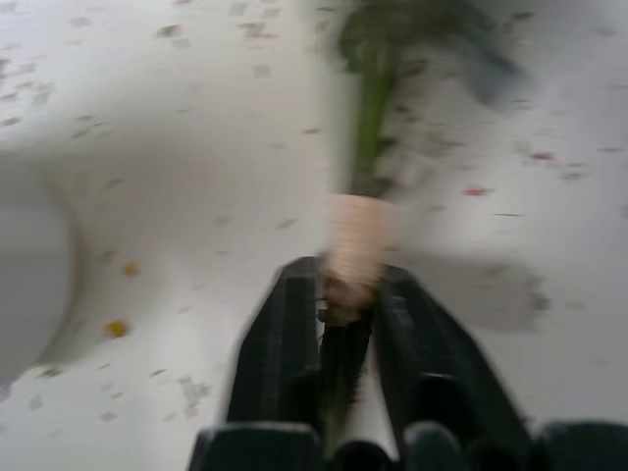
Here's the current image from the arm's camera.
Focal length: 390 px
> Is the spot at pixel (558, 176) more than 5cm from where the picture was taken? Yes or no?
yes
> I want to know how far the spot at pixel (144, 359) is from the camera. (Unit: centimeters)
about 11.9cm
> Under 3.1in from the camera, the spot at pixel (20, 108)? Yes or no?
no
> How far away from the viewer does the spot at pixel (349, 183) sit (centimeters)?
about 9.5cm
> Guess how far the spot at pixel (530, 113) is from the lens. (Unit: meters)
about 0.106m
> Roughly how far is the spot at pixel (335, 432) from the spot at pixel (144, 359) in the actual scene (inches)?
about 2.5in
